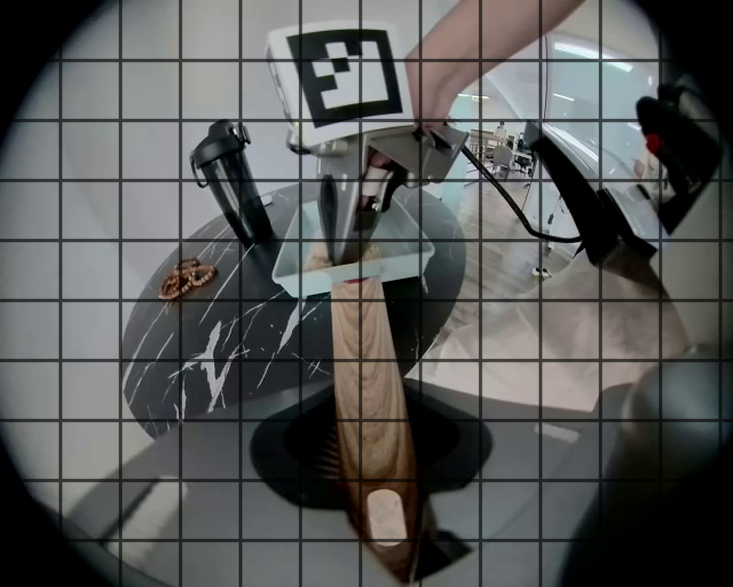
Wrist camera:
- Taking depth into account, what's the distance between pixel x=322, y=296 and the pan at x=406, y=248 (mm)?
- Approx. 117mm
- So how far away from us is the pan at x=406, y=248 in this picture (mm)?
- Approx. 209mm
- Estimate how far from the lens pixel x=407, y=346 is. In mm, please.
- Approx. 134mm
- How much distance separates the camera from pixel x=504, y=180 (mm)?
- Approx. 2326mm
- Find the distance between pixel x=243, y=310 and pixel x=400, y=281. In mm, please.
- Approx. 184mm
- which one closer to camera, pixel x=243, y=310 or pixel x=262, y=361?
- Pixel x=262, y=361
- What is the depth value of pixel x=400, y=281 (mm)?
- Approx. 182mm
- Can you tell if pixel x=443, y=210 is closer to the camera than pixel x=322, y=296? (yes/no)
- No
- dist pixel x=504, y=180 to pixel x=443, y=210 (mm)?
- Approx. 3642mm
